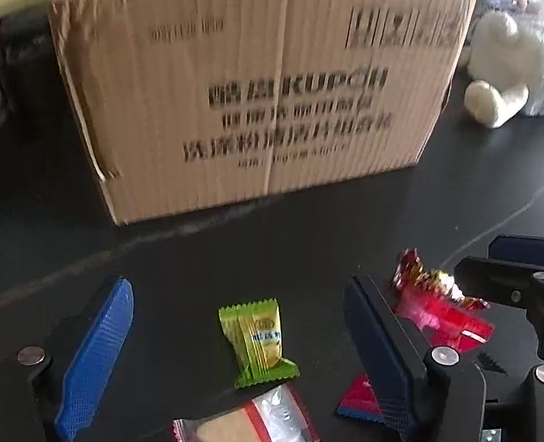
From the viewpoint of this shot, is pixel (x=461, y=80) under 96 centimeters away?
Yes.
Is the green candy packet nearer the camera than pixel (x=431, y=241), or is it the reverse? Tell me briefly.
the green candy packet
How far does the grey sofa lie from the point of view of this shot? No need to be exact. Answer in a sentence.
The camera can't see the grey sofa from here.
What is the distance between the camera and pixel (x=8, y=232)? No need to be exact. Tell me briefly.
22 centimeters or so.
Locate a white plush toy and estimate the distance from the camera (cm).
(x=531, y=66), 32 centimeters
